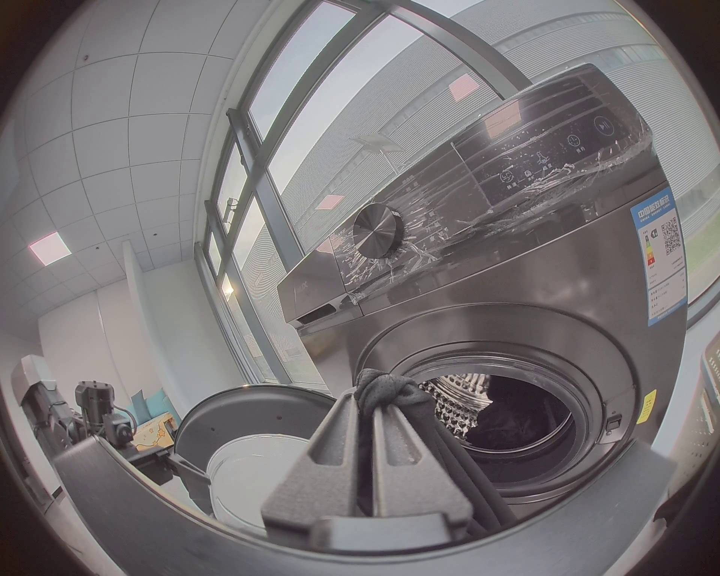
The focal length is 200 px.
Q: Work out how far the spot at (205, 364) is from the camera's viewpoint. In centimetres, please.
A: Approx. 249.3 cm.
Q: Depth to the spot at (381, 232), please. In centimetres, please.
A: Approx. 19.5 cm.
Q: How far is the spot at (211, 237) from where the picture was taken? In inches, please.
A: Approx. 106.9 in.
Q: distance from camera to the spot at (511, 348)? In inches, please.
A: Approx. 6.6 in.
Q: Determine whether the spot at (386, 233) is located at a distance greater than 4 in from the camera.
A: Yes.
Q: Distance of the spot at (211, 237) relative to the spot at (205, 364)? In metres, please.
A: Approx. 2.095 m.
